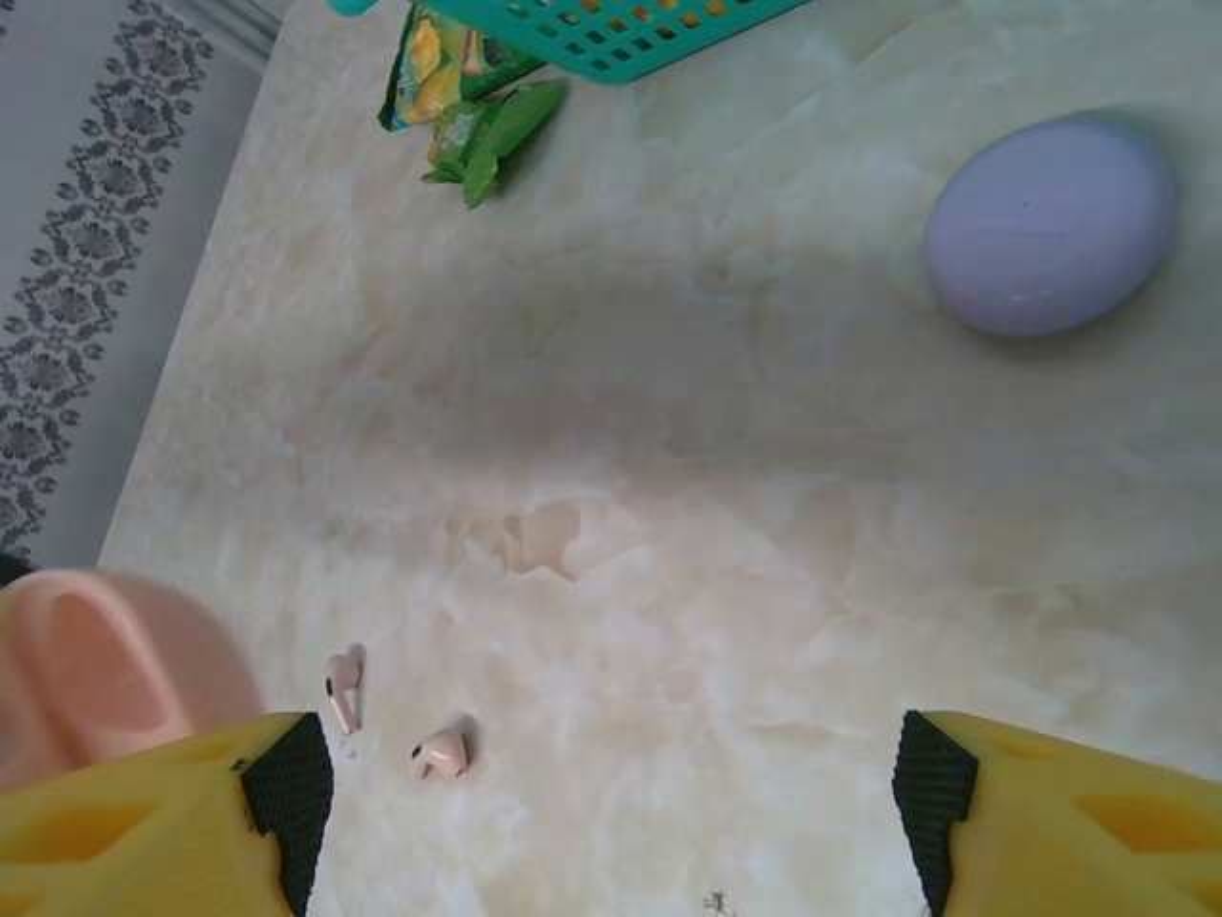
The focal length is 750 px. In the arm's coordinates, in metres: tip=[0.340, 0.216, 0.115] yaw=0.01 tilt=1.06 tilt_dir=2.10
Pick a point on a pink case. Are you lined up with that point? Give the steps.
Pink case: pixel (96, 669)
Going straight down, the gripper lands at: (925, 765)
Offset right in the image ≈ -0.040 m
Offset up in the image ≈ 0.008 m
Image right, in the arm's axes = (cos(yaw), sin(yaw)) = (cos(0.01), sin(0.01)) = (1.000, 0.010)
Image up, in the arm's axes = (-sin(yaw), cos(yaw)) = (-0.010, 1.000)
Move = offset right × image right + offset up × image up = -0.040 × (1.000, 0.010) + 0.008 × (-0.010, 1.000) = (-0.040, 0.008) m
Target = tip + move = (0.340, 0.216) + (-0.040, 0.008) = (0.300, 0.224) m
Length of the move = √((-0.040)² + 0.008²) = 0.041 m
Lined up (within 0.02 m)? 0.041 ≥ 0.02, so no
